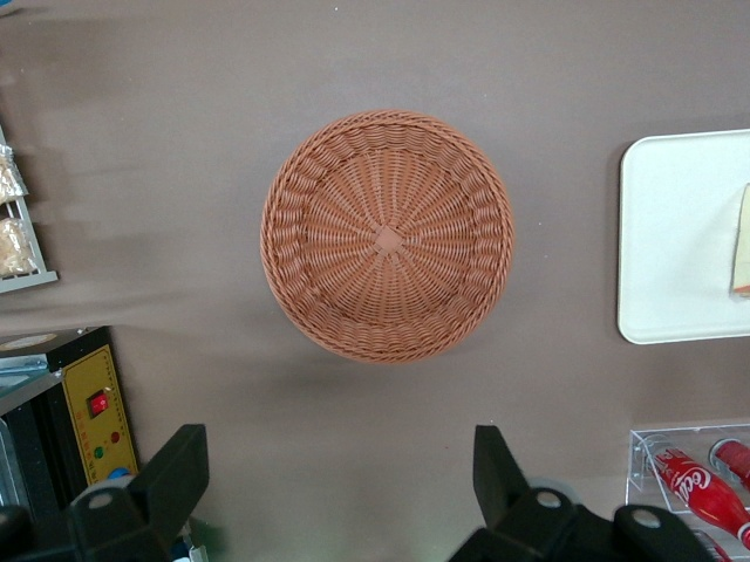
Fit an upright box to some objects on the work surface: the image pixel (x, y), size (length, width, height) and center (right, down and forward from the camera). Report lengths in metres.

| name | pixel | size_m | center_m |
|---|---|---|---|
| round wicker basket | [387, 235] | [0.282, 0.282, 0.057] | [0.015, -0.050, 0.553] |

